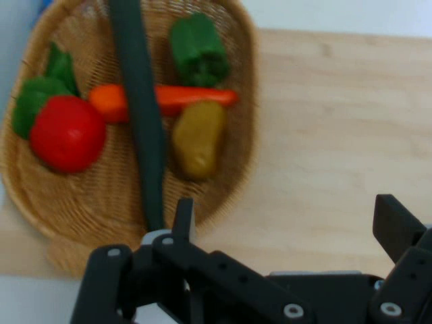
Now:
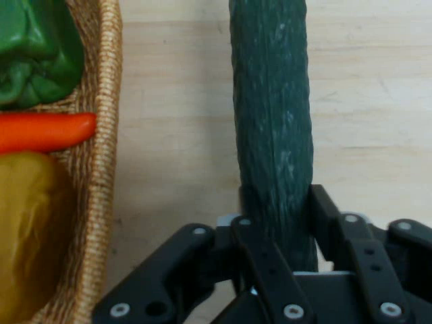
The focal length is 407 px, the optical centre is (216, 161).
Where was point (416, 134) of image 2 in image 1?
[397, 119]
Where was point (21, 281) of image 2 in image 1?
[214, 153]
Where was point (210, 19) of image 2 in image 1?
[291, 58]
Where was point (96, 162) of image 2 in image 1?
[255, 101]
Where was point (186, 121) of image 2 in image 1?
[279, 104]
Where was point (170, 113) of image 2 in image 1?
[271, 99]
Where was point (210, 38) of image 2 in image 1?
[291, 67]
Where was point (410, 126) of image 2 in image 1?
[394, 115]
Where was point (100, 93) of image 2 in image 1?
[255, 76]
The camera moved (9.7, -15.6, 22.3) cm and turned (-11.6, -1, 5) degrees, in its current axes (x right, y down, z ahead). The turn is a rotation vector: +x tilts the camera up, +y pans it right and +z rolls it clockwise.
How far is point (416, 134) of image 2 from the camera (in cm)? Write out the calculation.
Match in image 1: (397, 119)
Lens distortion: small
With the camera's turn undone = (397, 119) rotated by (11.6, 1, -5) degrees = (406, 15)
Disparity in y = 15 - 134 = -119 px
Pixels from centre = 15 - 161 = -146 px
Depth = (focal length * move down - pixels from centre * move ahead) / disparity = (407 * (-15.6) - (-146) * 22.3) / (-119) = (-6349.2 - (-3255.8)) / (-119) = -3093.4 / (-119) = 26.0 cm
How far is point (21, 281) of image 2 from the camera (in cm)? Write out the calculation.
Match in image 1: (214, 153)
Lens distortion: small
With the camera's turn undone = (214, 153) rotated by (11.6, 1, -5) degrees = (217, 69)
Disparity in y = 69 - 281 = -212 px
Pixels from centre = 69 - 161 = -92 px
Depth = (focal length * move down - pixels from centre * move ahead) / disparity = (407 * (-15.6) - (-92) * 22.3) / (-212) = (-6349.2 - (-2051.6)) / (-212) = -4297.6 / (-212) = 20.3 cm
